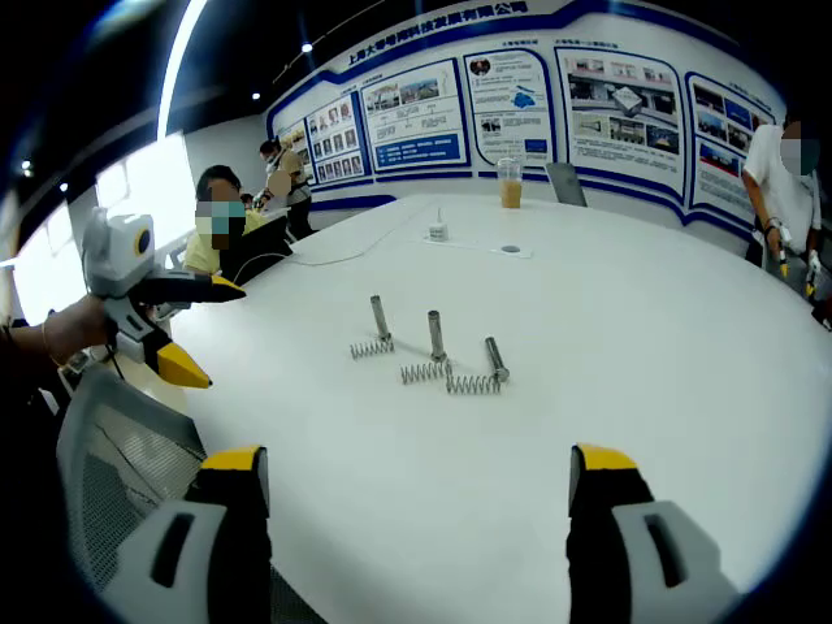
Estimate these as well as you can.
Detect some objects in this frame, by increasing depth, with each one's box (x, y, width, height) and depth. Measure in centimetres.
metal bolt: [485, 337, 25, 45]; 24.9 cm
metal spring: [446, 374, 54, 20]; 25.6 cm
metal spring: [400, 361, 52, 24]; 28.1 cm
metal bolt: [428, 311, 19, 50]; 29.1 cm
metal spring: [350, 341, 44, 19]; 32.5 cm
metal bolt: [370, 295, 21, 47]; 33.3 cm
laptop: [220, 217, 72, 69]; 64.1 cm
plastic drink cup: [498, 157, 25, 51]; 76.7 cm
gray mesh chair: [546, 162, 42, 45]; 100.5 cm

